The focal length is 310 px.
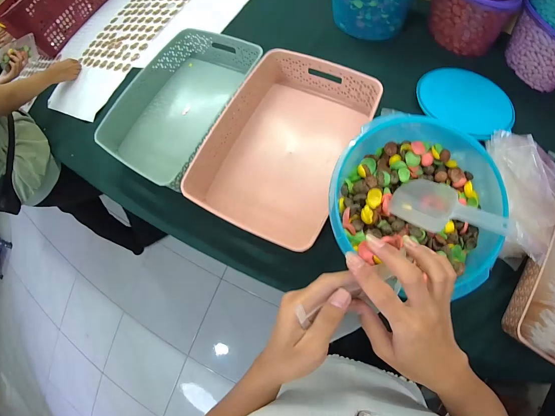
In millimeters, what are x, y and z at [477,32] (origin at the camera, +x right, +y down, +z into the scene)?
(406, -365, 459)

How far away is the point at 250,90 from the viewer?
0.524 m

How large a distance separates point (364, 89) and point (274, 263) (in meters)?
0.340

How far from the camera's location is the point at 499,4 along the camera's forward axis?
0.383 metres

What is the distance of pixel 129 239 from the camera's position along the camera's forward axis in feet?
4.174

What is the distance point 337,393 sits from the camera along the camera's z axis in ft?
0.931

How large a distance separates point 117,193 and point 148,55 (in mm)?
387

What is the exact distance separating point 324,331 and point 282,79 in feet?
1.645

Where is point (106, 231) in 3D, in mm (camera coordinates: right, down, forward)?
(-738, 110, 1177)

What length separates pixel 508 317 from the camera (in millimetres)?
374

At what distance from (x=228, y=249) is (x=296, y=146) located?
21.5cm

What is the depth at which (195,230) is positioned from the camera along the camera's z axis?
538 millimetres

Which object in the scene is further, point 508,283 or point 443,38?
point 443,38

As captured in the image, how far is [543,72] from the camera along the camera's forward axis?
43.4cm

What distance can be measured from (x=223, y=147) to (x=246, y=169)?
57 mm

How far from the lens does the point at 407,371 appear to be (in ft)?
0.673

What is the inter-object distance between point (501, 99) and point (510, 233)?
290mm

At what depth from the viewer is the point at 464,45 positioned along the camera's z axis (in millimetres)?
509

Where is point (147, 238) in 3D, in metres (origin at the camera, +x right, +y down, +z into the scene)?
(-0.599, 0.145, 1.317)
